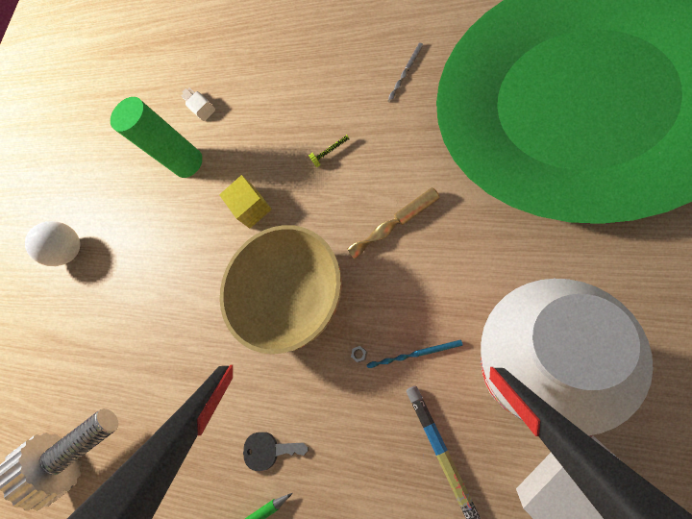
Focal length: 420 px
Question: Compared with the pencil @ (442, 455), is the bottle @ (570, 352) farther from the camera? Answer yes or no.
Answer: no

Question: What's the depth to the bolt @ (327, 151)? No need to be exact. Write numbers in words.
Answer: thirteen inches

Question: Camera distance of the point at (559, 189)? No need to be exact. Write numbers in words.
Answer: eleven inches

Question: How far from the camera would you say the point at (619, 187) is? No need to be exact. Write numbers in words.
Answer: ten inches

Question: what's the gap in depth from the bowl @ (281, 289) to the point at (224, 79)
No need to be exact. Write numbers in words.
Answer: four inches

Question: How far off is the key @ (268, 451) from whoever took this picture? No need to be exact. Write numbers in words.
Answer: eleven inches

